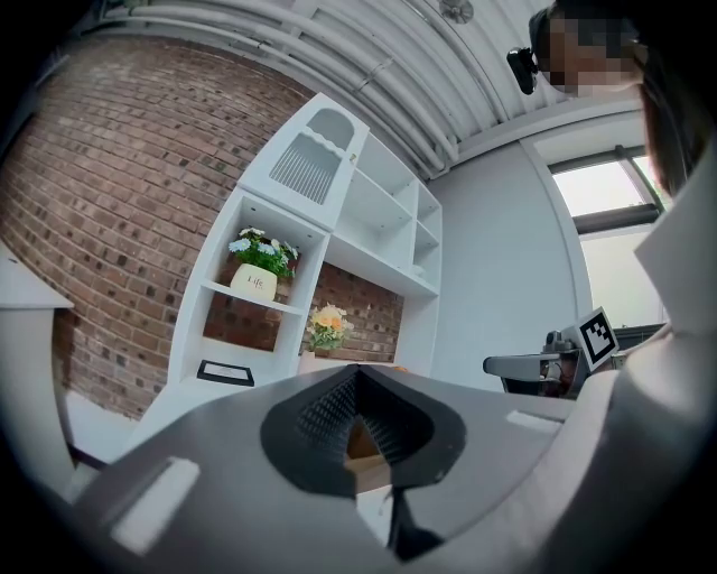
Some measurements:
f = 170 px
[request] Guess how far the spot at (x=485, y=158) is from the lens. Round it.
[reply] Maybe 121 centimetres.
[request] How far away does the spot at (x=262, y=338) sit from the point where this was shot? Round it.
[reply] Approximately 63 centimetres.
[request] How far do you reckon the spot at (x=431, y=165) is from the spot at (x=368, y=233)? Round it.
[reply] They're about 114 centimetres apart.
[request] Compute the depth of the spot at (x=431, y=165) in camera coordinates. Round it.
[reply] About 135 centimetres from the camera.
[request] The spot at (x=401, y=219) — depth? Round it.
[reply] Maybe 84 centimetres.
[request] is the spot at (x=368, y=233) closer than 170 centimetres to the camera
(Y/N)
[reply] Y
